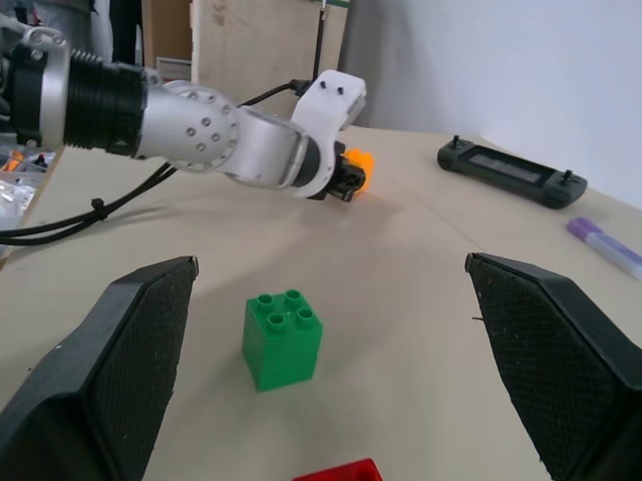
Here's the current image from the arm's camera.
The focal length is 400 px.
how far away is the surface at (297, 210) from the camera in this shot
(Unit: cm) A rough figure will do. The camera is 40 cm from the surface at (297, 210).
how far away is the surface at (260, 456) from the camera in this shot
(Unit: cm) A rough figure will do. The camera is 18 cm from the surface at (260, 456).
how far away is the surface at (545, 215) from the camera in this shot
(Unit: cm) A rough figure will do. The camera is 53 cm from the surface at (545, 215).
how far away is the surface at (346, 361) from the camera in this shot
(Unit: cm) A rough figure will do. The camera is 24 cm from the surface at (346, 361).
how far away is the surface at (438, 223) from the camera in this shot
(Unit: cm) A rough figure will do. The camera is 44 cm from the surface at (438, 223).
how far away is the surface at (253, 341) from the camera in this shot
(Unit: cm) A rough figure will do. The camera is 21 cm from the surface at (253, 341).
